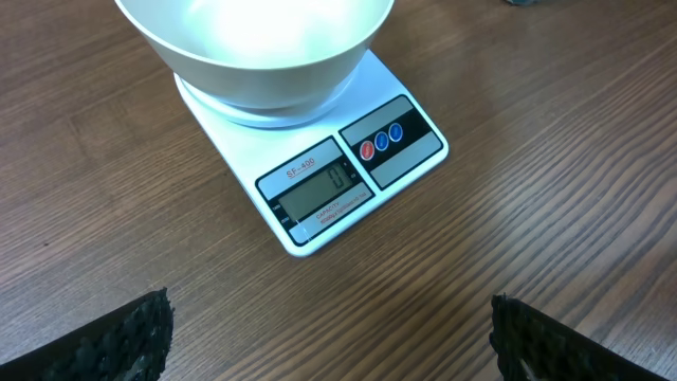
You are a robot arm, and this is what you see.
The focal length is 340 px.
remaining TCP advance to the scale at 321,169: 15.7 centimeters.
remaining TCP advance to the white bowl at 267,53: 20.6 centimeters.
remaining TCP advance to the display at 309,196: 14.3 centimeters.
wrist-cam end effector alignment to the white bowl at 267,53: Left by 5.4 centimeters and up by 5.2 centimeters.
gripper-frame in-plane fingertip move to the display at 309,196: Left by 2.1 centimeters and down by 3.6 centimeters.
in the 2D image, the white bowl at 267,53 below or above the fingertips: Above.
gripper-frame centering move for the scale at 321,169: Left by 1.3 centimeters and down by 2.2 centimeters.
